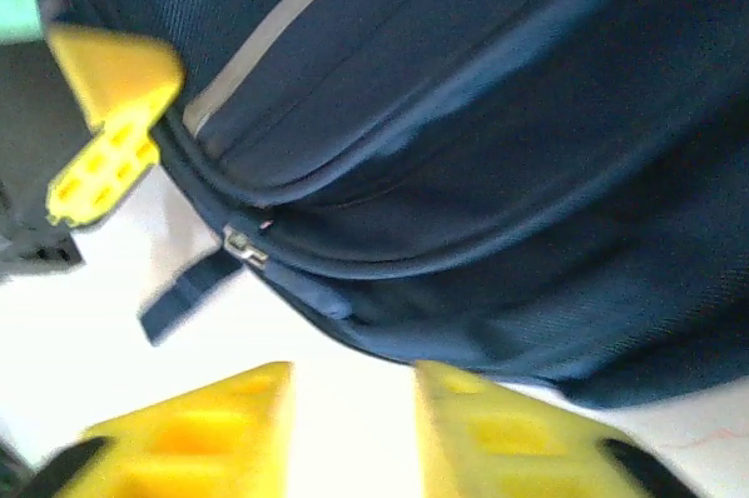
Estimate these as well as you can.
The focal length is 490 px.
**To center the bag at pixel <489, 148> on the gripper's axis, what sideways and vertical motion is required in cm? No need to be exact.**
4 to the right and 2 up

**Give the depth of the bag at pixel <489, 148> relative to the camera. I need it in cm. No need to be exact.**
14

